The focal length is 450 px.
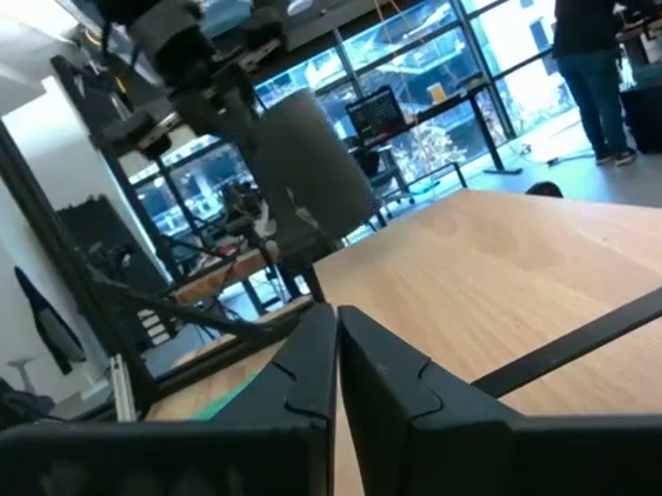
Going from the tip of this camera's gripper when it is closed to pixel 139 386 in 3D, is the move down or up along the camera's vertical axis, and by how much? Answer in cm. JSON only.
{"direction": "down", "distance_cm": 21.8}

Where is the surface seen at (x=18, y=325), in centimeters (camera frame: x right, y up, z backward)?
(-243.2, -60.6, -332.0)

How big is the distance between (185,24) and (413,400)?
1.352 feet

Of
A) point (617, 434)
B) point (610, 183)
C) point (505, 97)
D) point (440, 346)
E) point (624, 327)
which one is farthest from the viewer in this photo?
point (505, 97)

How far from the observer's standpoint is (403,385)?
2.72 inches

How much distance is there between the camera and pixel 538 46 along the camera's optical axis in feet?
14.13

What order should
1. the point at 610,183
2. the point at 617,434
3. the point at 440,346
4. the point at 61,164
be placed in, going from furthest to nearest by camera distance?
the point at 61,164 > the point at 610,183 > the point at 440,346 > the point at 617,434

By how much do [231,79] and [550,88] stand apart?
15.365ft

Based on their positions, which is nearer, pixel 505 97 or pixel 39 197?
pixel 39 197

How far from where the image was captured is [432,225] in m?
0.44

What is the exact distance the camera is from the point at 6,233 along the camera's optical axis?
333.4 centimetres

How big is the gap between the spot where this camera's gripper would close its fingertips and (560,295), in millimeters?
158

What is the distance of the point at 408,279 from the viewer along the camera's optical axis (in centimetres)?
33.6

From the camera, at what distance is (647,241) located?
0.773 ft

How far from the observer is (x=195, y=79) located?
40.7 centimetres

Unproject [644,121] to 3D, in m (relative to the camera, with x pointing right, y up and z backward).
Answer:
(2.154, 0.870, -3.186)

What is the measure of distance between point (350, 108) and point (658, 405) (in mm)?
4124

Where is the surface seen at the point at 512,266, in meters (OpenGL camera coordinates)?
(0.110, -0.011, -0.279)

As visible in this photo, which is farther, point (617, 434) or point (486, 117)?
point (486, 117)

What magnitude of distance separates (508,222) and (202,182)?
4233 mm

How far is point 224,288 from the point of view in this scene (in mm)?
1701

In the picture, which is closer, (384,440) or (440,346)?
(384,440)

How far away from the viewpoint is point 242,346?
2.557ft

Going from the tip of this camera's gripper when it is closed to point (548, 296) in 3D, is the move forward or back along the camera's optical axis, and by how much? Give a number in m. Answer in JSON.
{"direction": "forward", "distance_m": 0.119}

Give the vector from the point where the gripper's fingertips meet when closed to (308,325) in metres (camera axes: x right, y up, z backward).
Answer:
(-0.009, 0.003, 0.019)

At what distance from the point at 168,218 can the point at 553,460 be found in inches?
179.80

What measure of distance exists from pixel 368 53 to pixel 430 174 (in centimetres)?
126.4
